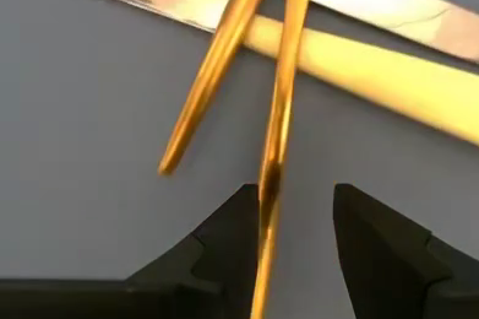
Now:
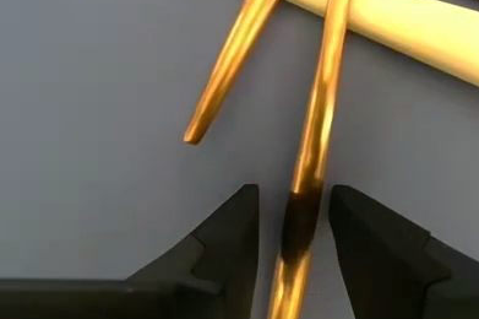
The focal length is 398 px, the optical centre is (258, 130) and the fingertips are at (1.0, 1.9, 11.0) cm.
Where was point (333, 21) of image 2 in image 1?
[285, 58]
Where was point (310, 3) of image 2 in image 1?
[265, 48]
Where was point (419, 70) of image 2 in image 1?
[362, 107]
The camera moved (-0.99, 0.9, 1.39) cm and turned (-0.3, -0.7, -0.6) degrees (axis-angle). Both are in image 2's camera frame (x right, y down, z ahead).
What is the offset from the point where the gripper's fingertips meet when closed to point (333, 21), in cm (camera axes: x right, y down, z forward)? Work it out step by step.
Match in image 1: (285, 58)
Lens distortion: small
Without the rotation = (285, 58) rotated by (0.3, 0.7, 0.6) degrees = (291, 56)
Parallax in x = 291 − 333 = -42 px
Pixels from centre = 291 − 258 = 33 px
Depth = (focal length × move right − pixels from centre × move ahead) ÷ parallax = (398 × (-0.99) − 33 × 1.39) ÷ (-42) = (-394.02 − 45.87) ÷ (-42) = -439.89 ÷ (-42) = 10.5 cm
Right of the camera = (x − centre x) × depth ÷ focal length = (333 − 258) × 10.5 ÷ 398 = 2.0 cm
Down from the camera = (y − centre y) × depth ÷ focal length = (21 − 130) × 10.5 ÷ 398 = -2.9 cm
From the fingertips = (right, down, depth) − fingertips = (2.0, -2.9, 10.5) − (1.0, 1.9, 11.0) = (1.0, -4.8, -0.5) cm
Would the fingertips close on that exact spot? no
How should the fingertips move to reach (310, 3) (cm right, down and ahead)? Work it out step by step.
Match in image 1: (265, 48)
Lens distortion: small
Without the rotation = (265, 48) rotated by (0.3, 0.7, 0.6) degrees = (271, 46)
Parallax in y = 46 − 3 = 43 px
Pixels from centre = 46 − 130 = -84 px
Depth = (focal length × move down − pixels from centre × move ahead) ÷ parallax = (398 × 0.9 − (-84) × 1.39) ÷ 43 = (358.2 − (-116.76)) ÷ 43 = 474.96 ÷ 43 = 11.0 cm
Right of the camera = (x − centre x) × depth ÷ focal length = (310 − 258) × 11.0 ÷ 398 = 1.4 cm
Down from the camera = (y − centre y) × depth ÷ focal length = (3 − 130) × 11.0 ÷ 398 = -3.5 cm
From the fingertips = (right, down, depth) − fingertips = (1.4, -3.5, 11.0) − (1.0, 1.9, 11.0) = (0.4, -5.4, 0.0) cm
Would the fingertips close on that exact spot? no
